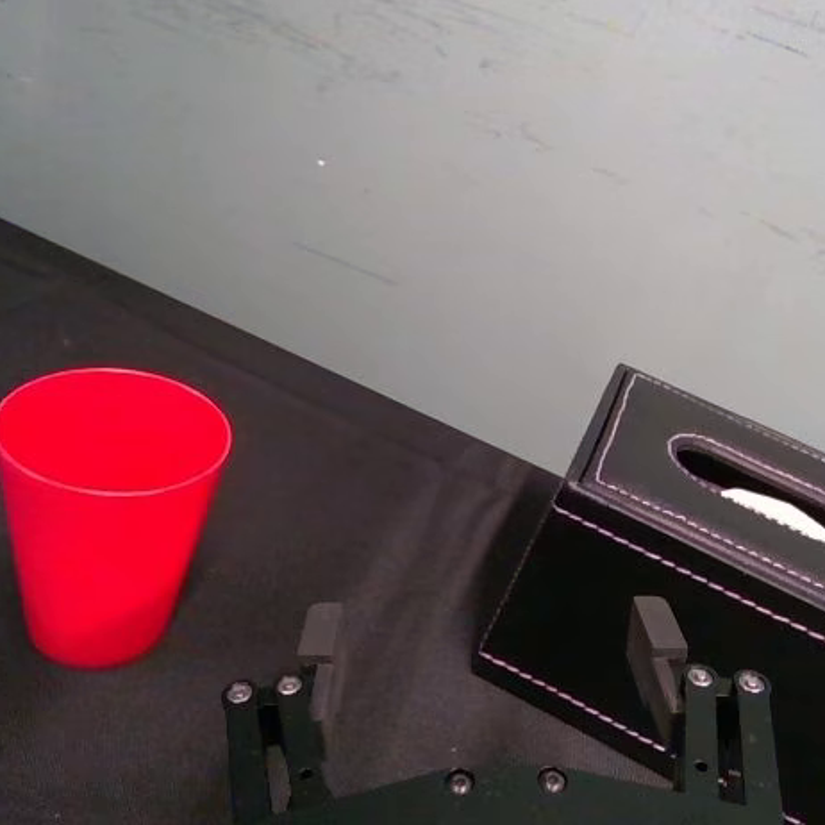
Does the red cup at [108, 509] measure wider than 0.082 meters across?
no
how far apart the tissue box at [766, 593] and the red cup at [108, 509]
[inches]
Somewhere around 7.7 inches.
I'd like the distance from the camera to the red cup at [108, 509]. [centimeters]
Estimated at 18.1 centimeters.
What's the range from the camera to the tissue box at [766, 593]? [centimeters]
Close to 21.9 centimeters.
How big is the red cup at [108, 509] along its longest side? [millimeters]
Best guess, 94 millimeters.
